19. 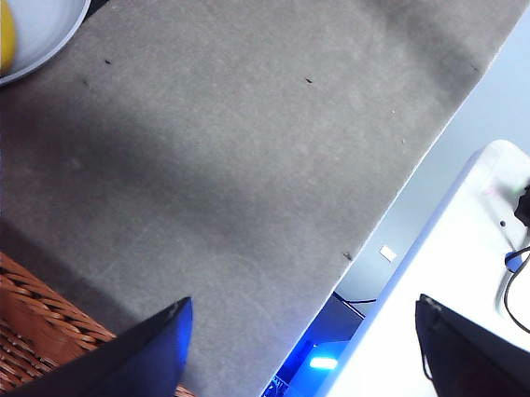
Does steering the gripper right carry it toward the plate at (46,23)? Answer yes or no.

no

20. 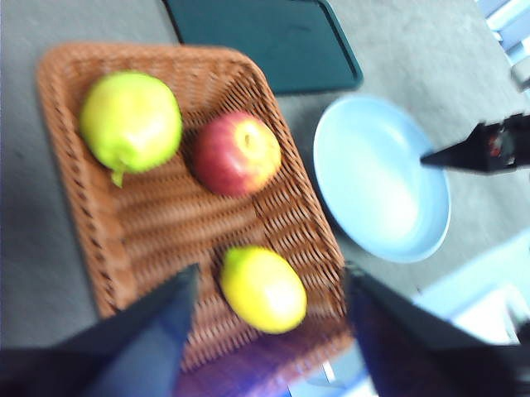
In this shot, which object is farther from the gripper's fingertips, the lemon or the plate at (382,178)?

plate

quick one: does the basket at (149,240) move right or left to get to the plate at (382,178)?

right

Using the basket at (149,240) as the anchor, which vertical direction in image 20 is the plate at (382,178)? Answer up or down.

up

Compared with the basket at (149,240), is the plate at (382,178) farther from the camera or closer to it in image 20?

farther

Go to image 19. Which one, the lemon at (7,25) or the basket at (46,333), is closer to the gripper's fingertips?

basket

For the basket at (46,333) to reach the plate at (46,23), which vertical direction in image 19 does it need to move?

up

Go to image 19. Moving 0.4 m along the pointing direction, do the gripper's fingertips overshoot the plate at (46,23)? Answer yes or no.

yes

